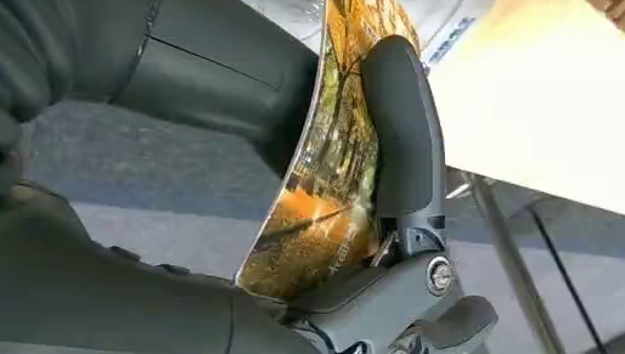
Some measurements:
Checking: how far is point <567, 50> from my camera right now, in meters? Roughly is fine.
0.26 meters

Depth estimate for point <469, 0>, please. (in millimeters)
192 millimeters

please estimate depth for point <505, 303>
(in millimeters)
2794 millimeters

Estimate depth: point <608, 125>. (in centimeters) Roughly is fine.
33 centimeters

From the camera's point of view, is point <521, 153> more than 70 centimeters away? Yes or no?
no

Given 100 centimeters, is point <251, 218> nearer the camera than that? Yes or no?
no

